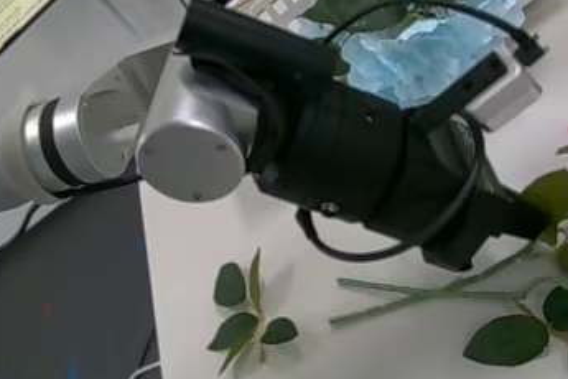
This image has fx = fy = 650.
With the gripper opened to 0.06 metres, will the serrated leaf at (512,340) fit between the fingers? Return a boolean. true
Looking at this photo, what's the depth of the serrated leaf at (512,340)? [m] 0.436
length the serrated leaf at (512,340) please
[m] 0.050
